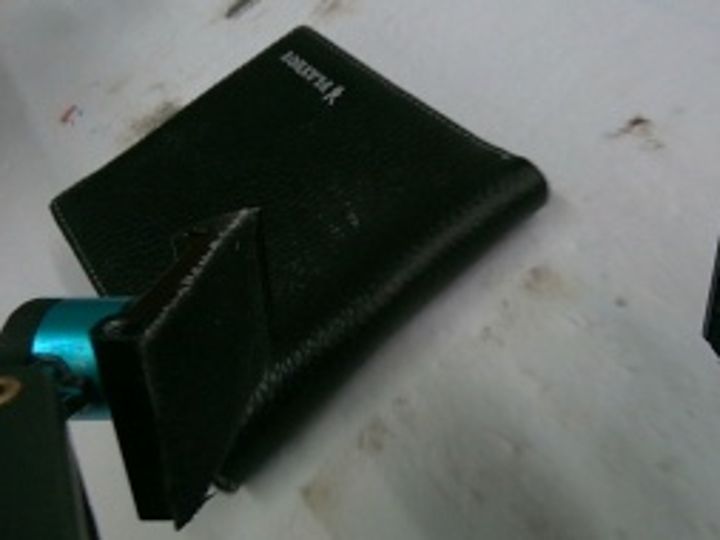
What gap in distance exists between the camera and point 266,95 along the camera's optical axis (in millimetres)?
191

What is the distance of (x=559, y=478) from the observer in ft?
0.38

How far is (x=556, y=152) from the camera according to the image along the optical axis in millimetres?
157

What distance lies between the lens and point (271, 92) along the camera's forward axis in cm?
19.1

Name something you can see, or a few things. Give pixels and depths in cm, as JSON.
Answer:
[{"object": "wallet", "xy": [308, 183], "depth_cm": 16.3}]

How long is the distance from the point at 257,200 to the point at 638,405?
0.347 ft

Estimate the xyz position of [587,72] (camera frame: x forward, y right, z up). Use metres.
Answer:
(0.167, 0.064, 0.056)

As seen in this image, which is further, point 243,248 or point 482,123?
point 482,123

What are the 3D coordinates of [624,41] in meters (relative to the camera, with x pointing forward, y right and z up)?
(0.169, 0.075, 0.065)

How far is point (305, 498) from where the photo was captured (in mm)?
134

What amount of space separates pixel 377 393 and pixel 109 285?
0.247ft

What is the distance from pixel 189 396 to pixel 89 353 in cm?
1.4

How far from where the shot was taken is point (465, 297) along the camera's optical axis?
0.14 meters

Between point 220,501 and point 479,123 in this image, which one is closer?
point 220,501

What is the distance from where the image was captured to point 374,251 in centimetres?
14.2

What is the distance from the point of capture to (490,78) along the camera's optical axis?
18.0 cm

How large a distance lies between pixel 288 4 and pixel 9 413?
0.686ft

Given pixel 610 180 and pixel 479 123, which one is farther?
pixel 479 123
